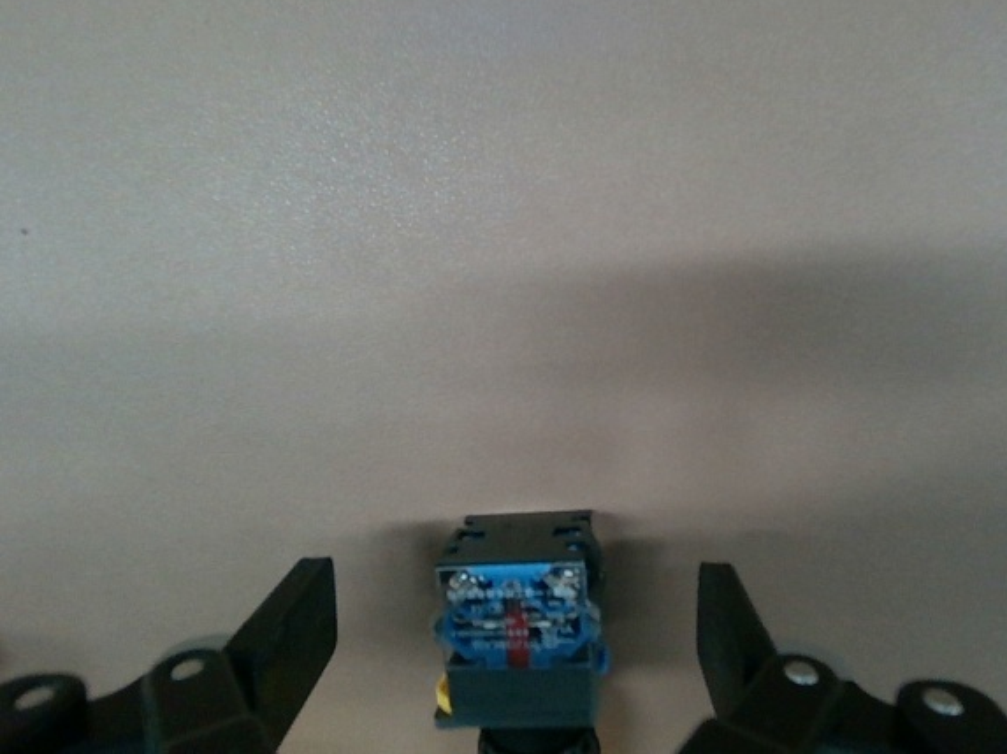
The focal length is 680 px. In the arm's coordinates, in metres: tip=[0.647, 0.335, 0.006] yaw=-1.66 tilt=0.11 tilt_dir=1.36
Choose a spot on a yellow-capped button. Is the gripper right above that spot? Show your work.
Yellow-capped button: at (517, 624)
Going straight down, the gripper lands at: (522, 582)
Gap right in the image ~ 0.002 m
Gap up in the image ~ 0.000 m
Image right, in the arm's axes = (cos(yaw), sin(yaw)) = (cos(-1.66), sin(-1.66)) = (-0.089, -0.996)
Image up, in the arm's axes = (-sin(yaw), cos(yaw)) = (0.996, -0.089)
Move = gap right * image right + gap up * image up = 0.002 * (-0.089, -0.996) + 0.000 * (0.996, -0.089) = (0.000, -0.002) m
Goal = tip + move = (0.647, 0.335) + (0.000, -0.002) = (0.647, 0.333) m
Length of the move = sqrt(0.000**2 + (-0.002)**2) = 0.002 m
Lined up (within 0.02 m)? 0.002 < 0.02, so yes
